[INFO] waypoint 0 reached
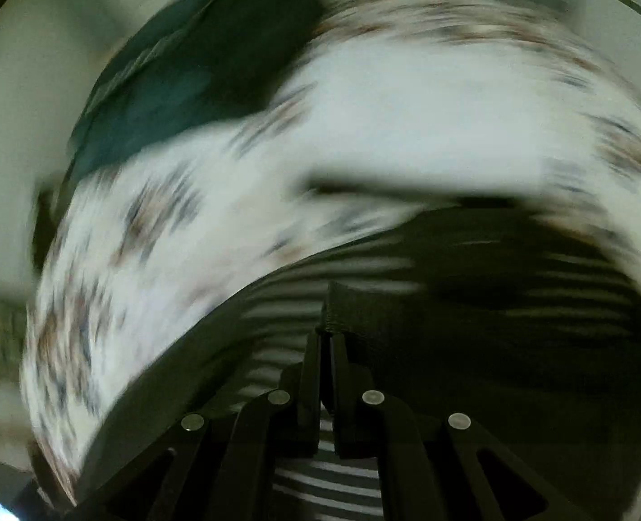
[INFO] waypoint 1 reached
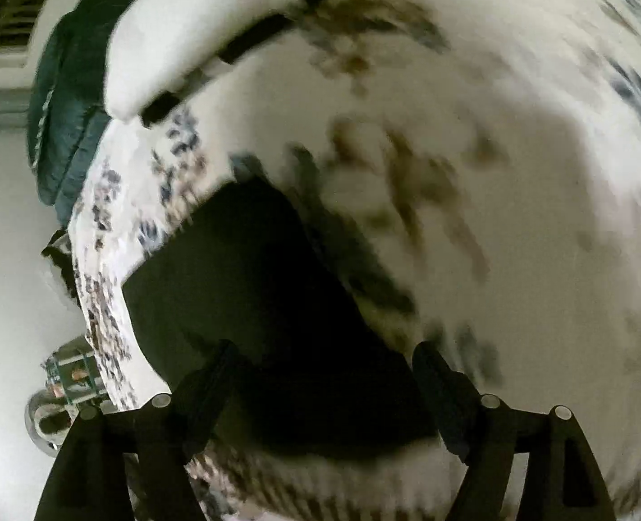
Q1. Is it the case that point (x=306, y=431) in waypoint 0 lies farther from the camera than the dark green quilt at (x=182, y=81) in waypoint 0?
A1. nope

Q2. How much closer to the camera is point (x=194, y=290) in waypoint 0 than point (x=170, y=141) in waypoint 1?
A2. 8.1 cm

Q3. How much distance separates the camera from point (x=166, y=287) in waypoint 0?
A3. 23.9 cm

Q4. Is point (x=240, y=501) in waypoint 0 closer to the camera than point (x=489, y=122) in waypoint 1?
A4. yep

